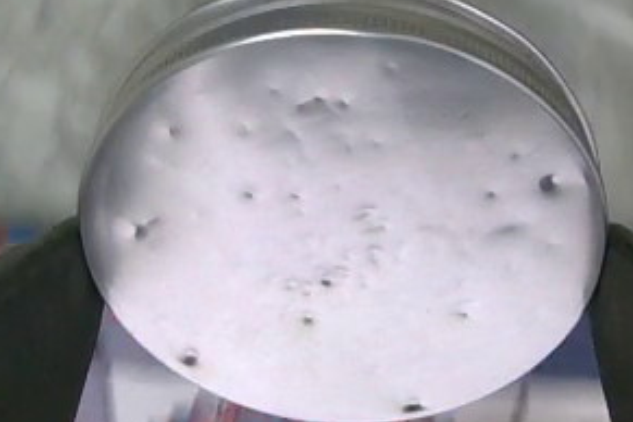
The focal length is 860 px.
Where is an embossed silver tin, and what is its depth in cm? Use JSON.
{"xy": [344, 220], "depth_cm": 13.6}
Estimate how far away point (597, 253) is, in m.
0.138
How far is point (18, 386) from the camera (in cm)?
11.1
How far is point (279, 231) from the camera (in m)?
0.138
